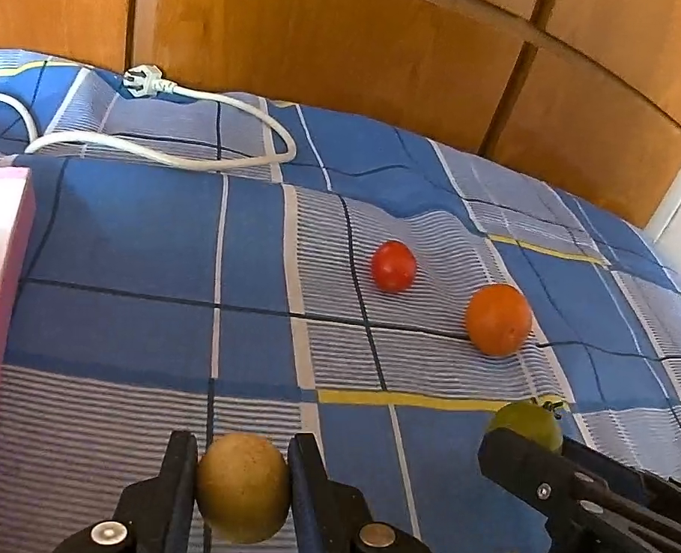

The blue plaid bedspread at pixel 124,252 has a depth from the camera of 22 cm.
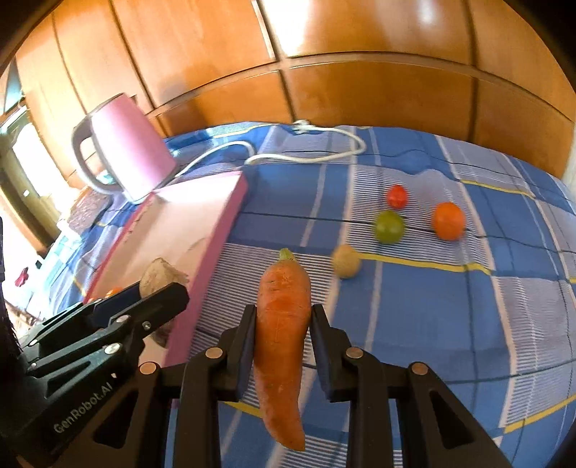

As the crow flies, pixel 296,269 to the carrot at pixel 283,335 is 4 cm.
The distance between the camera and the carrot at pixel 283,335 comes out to 10 cm.
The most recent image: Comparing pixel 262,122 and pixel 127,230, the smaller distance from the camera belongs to pixel 127,230.
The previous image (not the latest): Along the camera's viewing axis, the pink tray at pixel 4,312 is 15 cm out.
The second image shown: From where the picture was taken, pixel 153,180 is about 38 cm away.
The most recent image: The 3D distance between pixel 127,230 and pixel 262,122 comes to 36 cm.
